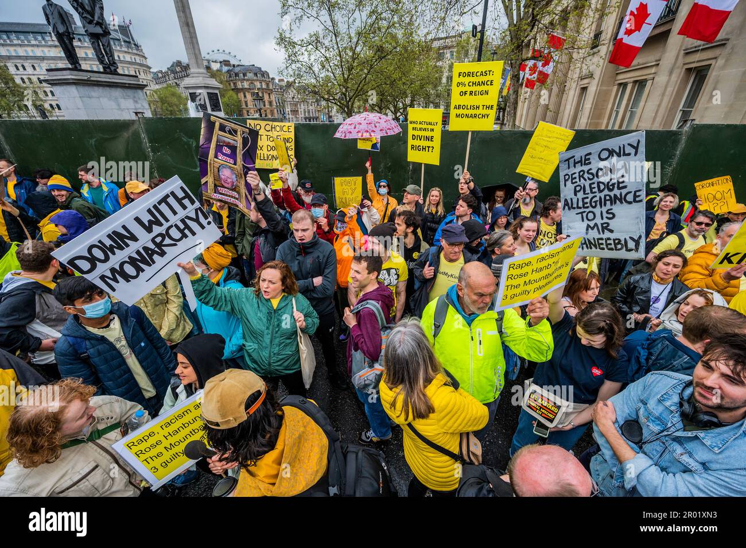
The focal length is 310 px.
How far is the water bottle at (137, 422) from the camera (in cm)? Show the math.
Edges: (126, 427), (148, 412)
Physical size ≈ 19.1 cm
Size in pixels = sqrt((148 - 126)^2 + (427 - 412)^2) = 27 px
Depth = focal length * physical size / size in pixels = 310 * 19.1 / 27 = 219.3 cm
